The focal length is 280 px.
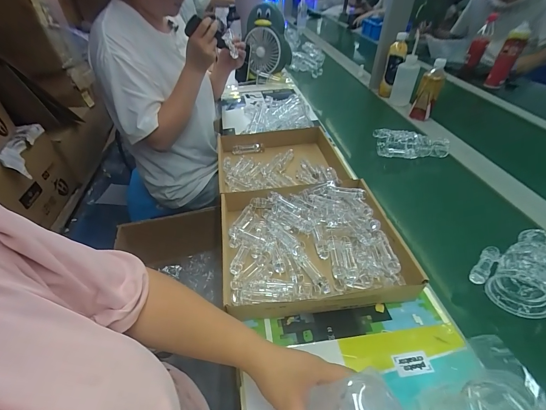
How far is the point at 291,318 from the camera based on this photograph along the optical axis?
448mm

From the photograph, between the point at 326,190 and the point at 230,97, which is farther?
the point at 230,97

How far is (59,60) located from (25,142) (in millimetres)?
763

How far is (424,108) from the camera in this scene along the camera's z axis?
3.130 ft

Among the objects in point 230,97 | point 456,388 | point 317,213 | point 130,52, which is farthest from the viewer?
point 230,97

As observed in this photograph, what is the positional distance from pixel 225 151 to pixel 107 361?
659mm

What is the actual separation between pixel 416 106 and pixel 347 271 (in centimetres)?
74.0

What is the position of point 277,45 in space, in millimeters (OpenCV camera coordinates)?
(14, -655, 1156)

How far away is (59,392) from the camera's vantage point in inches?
6.73

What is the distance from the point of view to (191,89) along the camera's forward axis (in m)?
0.761

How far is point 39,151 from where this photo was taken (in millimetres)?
1476

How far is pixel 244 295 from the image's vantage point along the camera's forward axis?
17.53 inches

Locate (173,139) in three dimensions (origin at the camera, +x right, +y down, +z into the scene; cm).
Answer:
(-27.7, -18.2, 76.0)

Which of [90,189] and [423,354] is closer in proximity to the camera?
[423,354]

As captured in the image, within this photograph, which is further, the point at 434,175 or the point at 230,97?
the point at 230,97

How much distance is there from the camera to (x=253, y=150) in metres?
0.822

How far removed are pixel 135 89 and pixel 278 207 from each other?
474 millimetres

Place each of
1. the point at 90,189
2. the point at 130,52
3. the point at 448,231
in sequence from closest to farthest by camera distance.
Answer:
the point at 130,52 < the point at 448,231 < the point at 90,189

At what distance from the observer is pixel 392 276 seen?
0.464 meters

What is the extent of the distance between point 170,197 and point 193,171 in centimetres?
12.4

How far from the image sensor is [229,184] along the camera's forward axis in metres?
0.692

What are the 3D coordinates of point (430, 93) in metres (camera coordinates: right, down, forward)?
(0.494, -0.350, 0.911)

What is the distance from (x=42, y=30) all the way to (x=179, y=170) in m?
1.522
